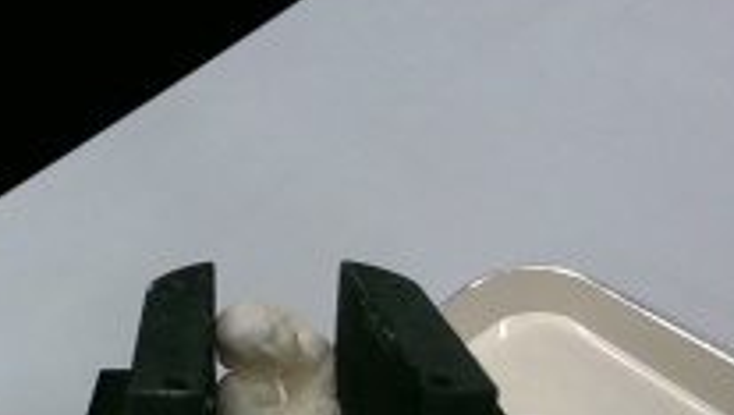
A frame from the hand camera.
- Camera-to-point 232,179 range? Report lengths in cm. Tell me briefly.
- Looks like 43.6 centimeters.
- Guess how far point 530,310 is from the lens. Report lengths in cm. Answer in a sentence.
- It's 29.8 centimeters away.
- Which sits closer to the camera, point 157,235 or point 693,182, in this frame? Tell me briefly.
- Should be point 693,182.
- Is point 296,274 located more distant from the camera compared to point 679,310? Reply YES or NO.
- YES.
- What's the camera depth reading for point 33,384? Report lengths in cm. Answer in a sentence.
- I'd estimate 35.2 centimeters.
